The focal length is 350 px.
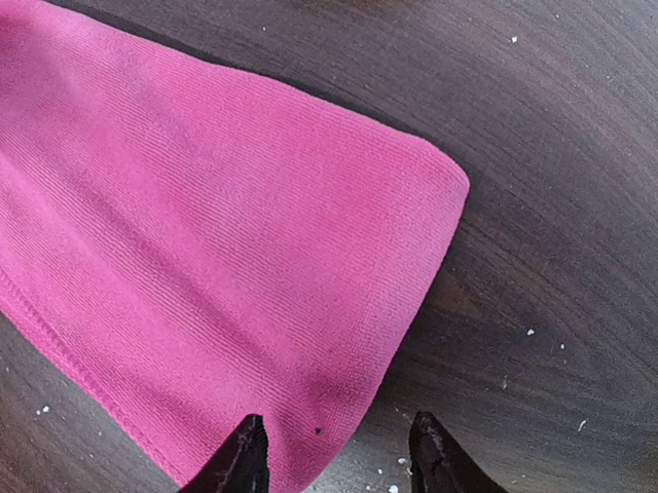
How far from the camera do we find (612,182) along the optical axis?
0.144m

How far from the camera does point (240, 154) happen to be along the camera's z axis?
0.417ft

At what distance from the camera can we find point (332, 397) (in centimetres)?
11.8

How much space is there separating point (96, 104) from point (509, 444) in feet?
0.806

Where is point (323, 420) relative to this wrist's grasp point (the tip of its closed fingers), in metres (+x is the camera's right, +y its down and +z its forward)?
(-0.006, 0.010, 0.024)

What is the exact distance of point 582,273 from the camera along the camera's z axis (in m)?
0.138

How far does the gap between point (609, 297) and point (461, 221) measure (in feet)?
0.311

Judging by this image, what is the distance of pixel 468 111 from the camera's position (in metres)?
0.142

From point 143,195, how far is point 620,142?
0.246 m

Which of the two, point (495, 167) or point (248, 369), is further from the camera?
point (495, 167)

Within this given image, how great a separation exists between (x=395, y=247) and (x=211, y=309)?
70 millimetres

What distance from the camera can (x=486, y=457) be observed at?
12.6 centimetres

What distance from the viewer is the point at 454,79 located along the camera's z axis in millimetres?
144

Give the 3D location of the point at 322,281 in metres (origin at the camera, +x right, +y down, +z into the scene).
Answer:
(-0.004, 0.013, 0.124)

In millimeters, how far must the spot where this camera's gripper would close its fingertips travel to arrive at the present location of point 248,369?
42

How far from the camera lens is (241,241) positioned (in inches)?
4.94

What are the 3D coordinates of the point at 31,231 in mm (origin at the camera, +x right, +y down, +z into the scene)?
(-140, -6, 119)

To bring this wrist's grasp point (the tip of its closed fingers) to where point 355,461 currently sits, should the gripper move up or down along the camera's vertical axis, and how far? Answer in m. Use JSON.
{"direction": "down", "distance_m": 0.035}

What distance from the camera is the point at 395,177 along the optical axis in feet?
0.411

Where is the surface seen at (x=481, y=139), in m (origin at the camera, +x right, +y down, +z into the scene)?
(0.066, -0.047, 0.141)

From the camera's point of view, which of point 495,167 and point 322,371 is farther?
point 495,167

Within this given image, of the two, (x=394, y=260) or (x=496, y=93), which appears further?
(x=496, y=93)

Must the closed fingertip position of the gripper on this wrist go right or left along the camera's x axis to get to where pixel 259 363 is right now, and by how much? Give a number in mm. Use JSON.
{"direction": "left", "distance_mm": 28}

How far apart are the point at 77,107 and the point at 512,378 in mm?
234

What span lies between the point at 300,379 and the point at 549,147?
0.153 m
